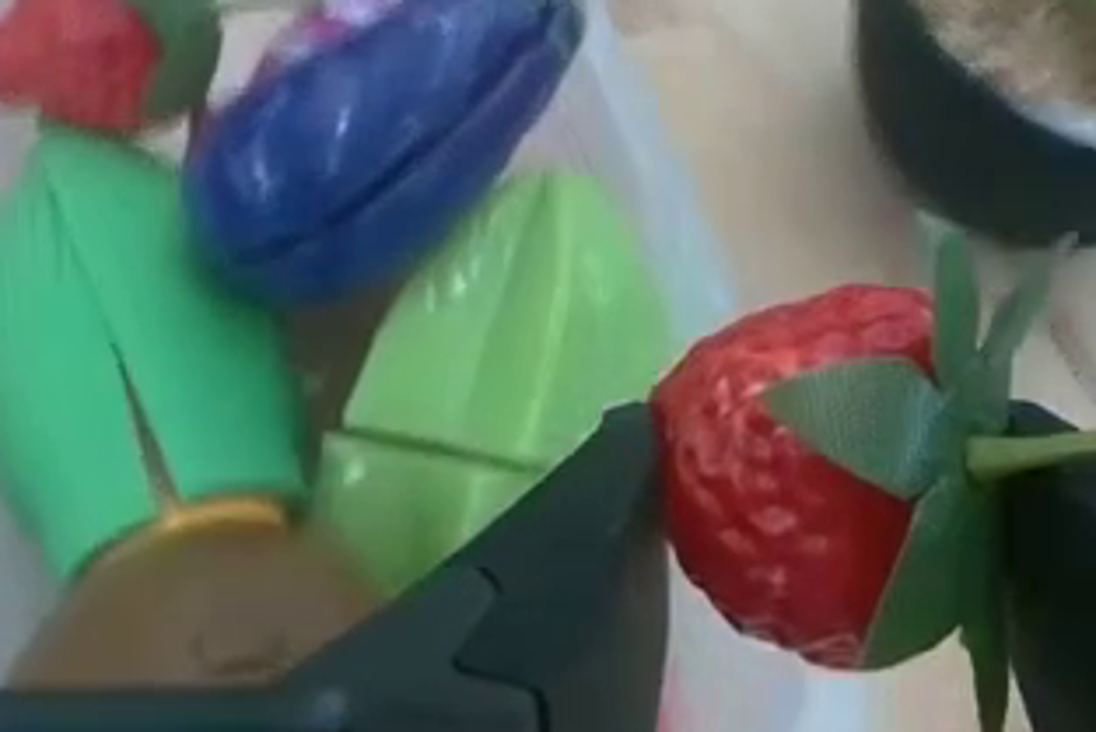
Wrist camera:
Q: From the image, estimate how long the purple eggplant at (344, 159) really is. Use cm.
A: About 7.0 cm
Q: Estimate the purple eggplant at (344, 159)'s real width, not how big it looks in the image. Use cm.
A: About 3.2 cm
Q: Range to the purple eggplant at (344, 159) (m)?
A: About 0.158 m
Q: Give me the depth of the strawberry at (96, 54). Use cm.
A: About 18.0 cm
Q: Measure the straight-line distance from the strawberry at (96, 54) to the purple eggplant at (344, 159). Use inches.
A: About 2.2 in
